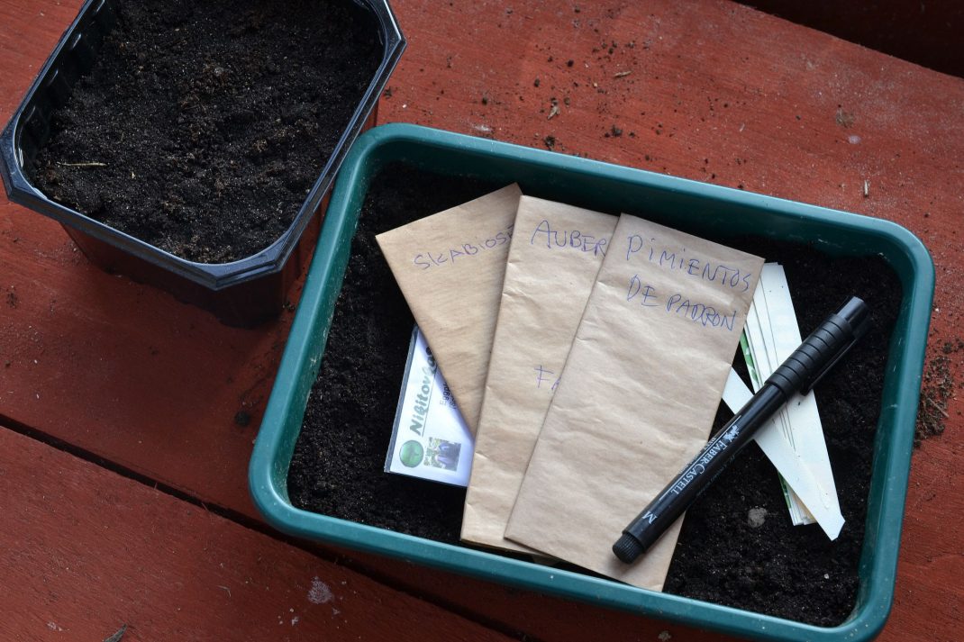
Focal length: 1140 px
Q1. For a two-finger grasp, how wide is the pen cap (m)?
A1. roughly 0.014 m

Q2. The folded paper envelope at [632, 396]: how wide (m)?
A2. roughly 0.059 m

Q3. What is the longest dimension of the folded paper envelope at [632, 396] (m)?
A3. roughly 0.130 m

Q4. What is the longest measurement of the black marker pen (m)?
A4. roughly 0.130 m

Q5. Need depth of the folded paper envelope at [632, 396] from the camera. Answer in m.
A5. roughly 0.426 m

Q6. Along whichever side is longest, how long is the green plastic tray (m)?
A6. roughly 0.231 m

